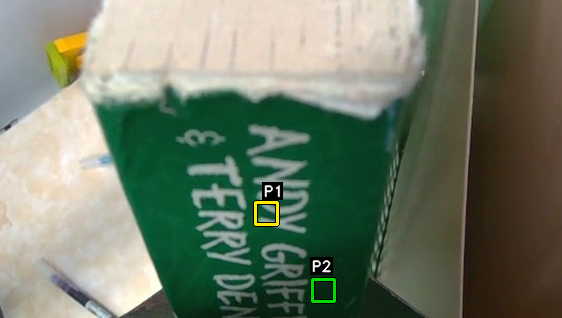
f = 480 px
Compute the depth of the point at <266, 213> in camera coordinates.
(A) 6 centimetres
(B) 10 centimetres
A
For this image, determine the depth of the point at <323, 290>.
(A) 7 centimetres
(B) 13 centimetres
A
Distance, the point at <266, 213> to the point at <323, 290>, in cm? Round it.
2 centimetres
